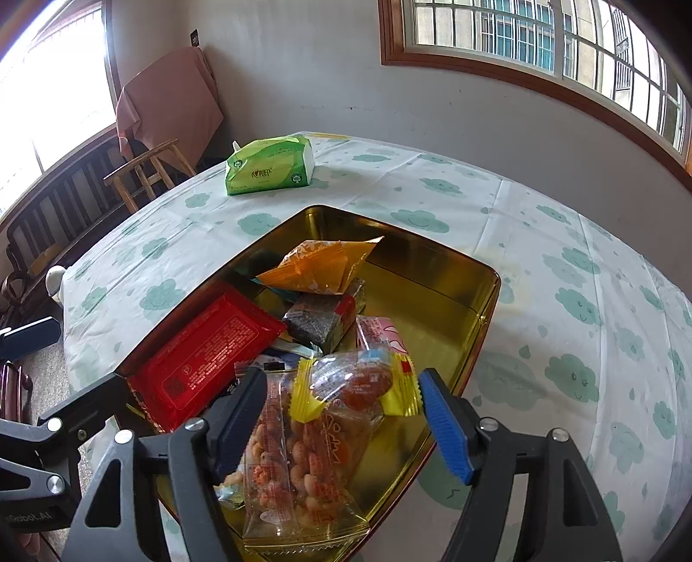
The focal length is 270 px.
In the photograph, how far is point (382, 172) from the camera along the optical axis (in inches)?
15.42

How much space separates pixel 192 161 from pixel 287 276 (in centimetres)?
219.3

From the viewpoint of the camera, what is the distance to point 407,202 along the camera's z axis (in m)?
0.325

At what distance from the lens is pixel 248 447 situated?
111 mm

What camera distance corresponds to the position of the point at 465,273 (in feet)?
0.601

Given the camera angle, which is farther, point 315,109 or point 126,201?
point 315,109

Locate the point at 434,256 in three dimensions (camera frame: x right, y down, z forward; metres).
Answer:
(0.071, -0.033, 0.193)

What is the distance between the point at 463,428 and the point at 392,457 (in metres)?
0.088

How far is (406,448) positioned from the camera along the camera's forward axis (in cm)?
14.0

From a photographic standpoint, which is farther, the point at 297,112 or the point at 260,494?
the point at 297,112

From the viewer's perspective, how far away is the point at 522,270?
233 mm

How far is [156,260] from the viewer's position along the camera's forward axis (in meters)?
0.288

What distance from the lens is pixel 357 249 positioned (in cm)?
17.5

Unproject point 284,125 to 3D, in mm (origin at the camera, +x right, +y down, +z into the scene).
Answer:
(-365, -1124, 1431)

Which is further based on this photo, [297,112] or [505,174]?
[297,112]

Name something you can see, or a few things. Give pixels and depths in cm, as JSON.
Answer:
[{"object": "gold tin", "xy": [433, 268], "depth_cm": 20.2}, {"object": "yellow-ended candy", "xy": [357, 383], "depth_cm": 11.0}]

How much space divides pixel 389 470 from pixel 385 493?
0.015 meters
